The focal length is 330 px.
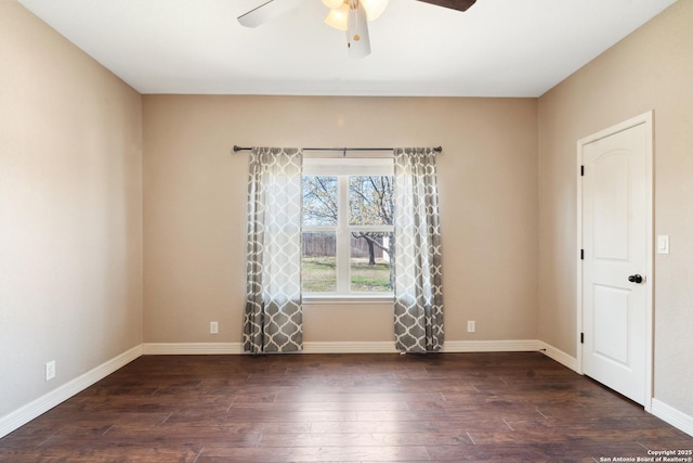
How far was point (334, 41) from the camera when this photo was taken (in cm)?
258

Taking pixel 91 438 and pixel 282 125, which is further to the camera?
pixel 282 125

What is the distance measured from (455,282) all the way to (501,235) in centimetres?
72

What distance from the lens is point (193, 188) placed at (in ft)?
11.5

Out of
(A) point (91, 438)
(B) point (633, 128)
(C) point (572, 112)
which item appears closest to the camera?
(A) point (91, 438)

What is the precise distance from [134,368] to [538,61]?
4601 mm

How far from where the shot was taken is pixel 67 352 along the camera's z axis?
2.54 m

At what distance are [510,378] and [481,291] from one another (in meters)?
0.94

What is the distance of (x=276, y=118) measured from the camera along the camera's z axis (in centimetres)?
354

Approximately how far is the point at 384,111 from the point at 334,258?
5.57 feet

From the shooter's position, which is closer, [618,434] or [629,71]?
[618,434]

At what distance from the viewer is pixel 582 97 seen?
9.76 ft

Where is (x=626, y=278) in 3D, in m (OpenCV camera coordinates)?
(2.15, 0.36, 2.53)

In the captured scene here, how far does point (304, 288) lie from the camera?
3.62 m

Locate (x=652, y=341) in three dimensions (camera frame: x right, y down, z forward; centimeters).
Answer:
(214, 77, 231)

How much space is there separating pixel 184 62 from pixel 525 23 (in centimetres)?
272

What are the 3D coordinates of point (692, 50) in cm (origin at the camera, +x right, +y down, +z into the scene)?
(216, -113, 206)

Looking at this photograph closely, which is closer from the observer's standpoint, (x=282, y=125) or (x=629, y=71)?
(x=629, y=71)

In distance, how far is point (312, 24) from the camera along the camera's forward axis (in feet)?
7.81

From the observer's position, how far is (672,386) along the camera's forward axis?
218 centimetres

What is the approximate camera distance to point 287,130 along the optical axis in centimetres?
354

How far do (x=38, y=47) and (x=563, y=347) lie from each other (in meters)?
4.99

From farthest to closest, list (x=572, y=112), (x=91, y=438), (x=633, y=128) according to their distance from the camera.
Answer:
(x=572, y=112) > (x=633, y=128) > (x=91, y=438)
